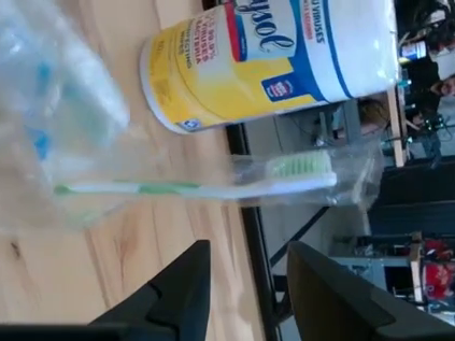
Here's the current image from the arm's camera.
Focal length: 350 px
range to the toothbrush near 298,172 from gripper tips (cm)	5.9
